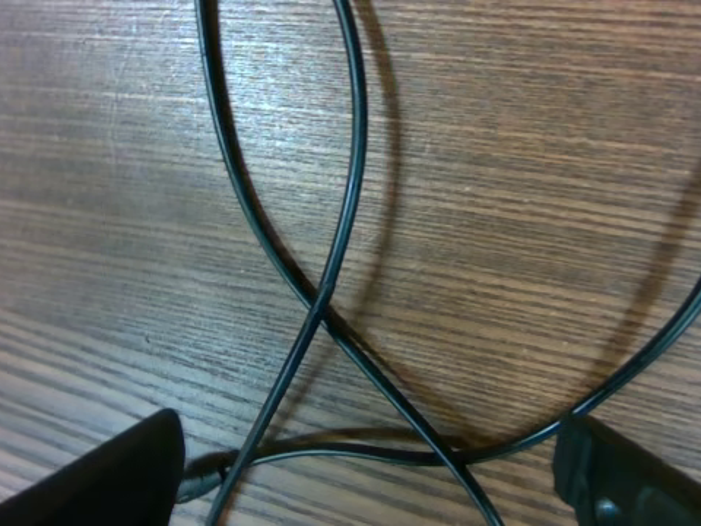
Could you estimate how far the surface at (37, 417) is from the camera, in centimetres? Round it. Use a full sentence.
Seen from the camera, the surface at (37, 417) lies at a depth of 17 cm.
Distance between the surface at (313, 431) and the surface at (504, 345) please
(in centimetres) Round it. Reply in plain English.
Straight-line distance, the surface at (313, 431) to the surface at (504, 345): 6 cm.
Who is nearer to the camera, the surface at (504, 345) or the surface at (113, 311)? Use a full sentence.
Of the surface at (504, 345) and the surface at (113, 311), the camera is closer to the surface at (504, 345).
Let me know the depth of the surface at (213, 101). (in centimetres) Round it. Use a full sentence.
The camera sees the surface at (213, 101) at a depth of 13 cm.
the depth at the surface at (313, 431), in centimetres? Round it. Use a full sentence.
In this image, the depth of the surface at (313, 431) is roughly 14 cm.
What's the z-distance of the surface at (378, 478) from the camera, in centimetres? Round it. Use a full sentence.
The camera is separated from the surface at (378, 478) by 13 cm.
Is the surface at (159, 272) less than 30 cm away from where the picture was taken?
yes
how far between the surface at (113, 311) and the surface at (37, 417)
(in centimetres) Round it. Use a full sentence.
The distance from the surface at (113, 311) to the surface at (37, 417) is 6 cm.
